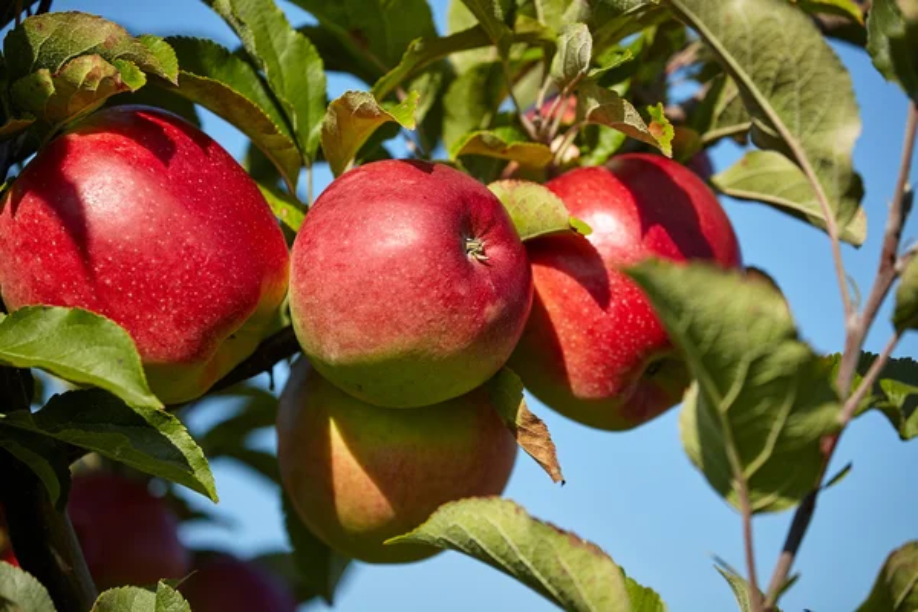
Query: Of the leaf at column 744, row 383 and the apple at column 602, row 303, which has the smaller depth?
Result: The leaf.
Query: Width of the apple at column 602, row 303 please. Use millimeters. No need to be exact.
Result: Approx. 84 mm.
